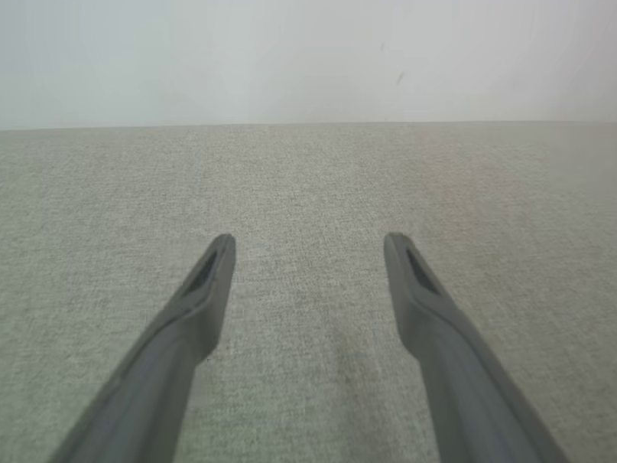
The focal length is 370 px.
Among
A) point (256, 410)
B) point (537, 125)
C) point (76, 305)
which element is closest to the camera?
point (256, 410)

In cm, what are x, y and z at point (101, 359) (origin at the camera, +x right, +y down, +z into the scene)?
(-7.2, 4.5, 12.5)

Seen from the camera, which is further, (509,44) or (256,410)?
(509,44)

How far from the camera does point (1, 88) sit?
399 millimetres

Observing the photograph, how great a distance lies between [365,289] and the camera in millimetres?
158

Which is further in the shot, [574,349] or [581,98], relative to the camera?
[581,98]

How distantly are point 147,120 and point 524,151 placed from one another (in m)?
0.42

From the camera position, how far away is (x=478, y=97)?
53.7 cm

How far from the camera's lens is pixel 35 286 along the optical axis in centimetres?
14.7

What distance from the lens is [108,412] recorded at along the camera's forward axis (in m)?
0.06

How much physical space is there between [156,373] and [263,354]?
0.227 ft

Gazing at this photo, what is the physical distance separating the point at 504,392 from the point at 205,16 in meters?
0.47

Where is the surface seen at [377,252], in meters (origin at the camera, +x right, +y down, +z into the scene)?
(0.033, 0.010, 0.177)

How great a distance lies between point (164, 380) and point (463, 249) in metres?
0.16

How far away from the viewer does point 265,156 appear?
0.844 feet

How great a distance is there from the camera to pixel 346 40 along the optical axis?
0.46 meters

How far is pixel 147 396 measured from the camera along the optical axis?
0.06 meters

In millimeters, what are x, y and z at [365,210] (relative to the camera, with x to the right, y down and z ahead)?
(32, -12, 204)

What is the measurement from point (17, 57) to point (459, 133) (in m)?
0.47

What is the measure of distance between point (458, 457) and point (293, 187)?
17.5cm

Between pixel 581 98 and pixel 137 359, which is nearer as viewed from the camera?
pixel 137 359

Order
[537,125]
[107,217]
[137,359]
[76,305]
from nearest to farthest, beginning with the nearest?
[137,359] → [76,305] → [107,217] → [537,125]

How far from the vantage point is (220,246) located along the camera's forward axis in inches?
3.98
